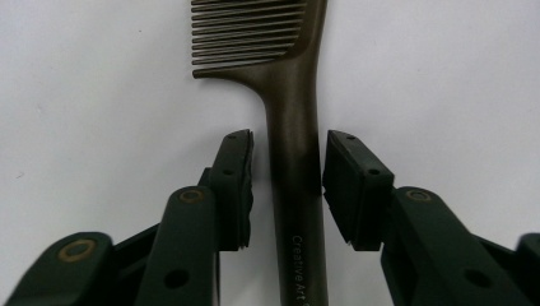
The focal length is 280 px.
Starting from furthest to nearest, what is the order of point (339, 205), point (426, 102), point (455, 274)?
point (426, 102) > point (339, 205) > point (455, 274)

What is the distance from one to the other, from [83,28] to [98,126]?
38mm

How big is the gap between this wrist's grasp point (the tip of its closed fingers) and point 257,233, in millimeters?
37

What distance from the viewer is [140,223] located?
0.12m

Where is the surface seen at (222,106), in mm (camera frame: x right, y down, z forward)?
(-19, -19, 111)

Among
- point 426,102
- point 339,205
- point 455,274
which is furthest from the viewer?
point 426,102

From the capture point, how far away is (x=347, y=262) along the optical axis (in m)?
0.12

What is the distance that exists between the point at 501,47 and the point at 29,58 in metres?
0.18

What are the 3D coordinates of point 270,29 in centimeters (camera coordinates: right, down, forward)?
(0.0, -4.4, 9.9)

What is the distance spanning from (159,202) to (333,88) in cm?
8.6

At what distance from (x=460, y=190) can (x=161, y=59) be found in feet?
0.44

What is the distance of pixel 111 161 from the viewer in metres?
0.11

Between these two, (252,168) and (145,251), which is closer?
(145,251)

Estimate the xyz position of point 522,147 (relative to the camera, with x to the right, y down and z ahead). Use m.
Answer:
(0.104, -0.002, 0.113)

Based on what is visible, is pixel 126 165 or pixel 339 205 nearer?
pixel 339 205

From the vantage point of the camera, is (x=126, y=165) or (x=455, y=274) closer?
(x=455, y=274)

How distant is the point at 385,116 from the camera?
0.11 metres

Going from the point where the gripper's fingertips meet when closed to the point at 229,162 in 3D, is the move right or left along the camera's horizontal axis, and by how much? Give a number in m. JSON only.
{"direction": "left", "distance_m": 0.021}

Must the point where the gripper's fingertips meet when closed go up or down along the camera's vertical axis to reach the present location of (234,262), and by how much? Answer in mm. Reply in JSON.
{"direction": "down", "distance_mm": 46}

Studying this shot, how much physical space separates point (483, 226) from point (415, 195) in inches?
2.98

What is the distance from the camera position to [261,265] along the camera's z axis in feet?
0.40

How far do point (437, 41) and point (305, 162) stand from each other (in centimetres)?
7.3

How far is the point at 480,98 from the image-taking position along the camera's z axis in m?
0.11

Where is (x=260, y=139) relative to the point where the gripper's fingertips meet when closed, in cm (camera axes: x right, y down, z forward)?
(-1.4, -0.7, 0.2)

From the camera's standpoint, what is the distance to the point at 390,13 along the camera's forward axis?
0.10 metres

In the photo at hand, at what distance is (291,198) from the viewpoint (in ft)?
0.30

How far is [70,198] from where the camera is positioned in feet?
0.38
